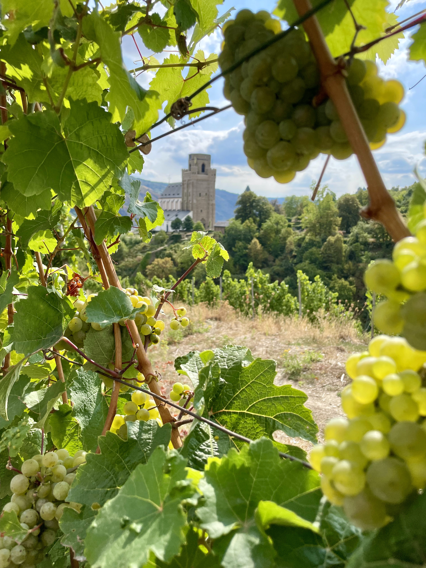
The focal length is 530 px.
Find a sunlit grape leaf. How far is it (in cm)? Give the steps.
Position in the image: (121, 77)
Edges: (91, 13), (147, 129)
Apparent size = √((147 - 91)² + (129 - 13)²) = 129 px
Real size ≈ 11.6 cm
Depth = focal length × real size / apparent size = 530 × 11.6 / 129 = 47.7 cm
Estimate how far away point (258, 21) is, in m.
0.385
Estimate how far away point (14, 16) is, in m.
0.495
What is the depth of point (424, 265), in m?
0.294
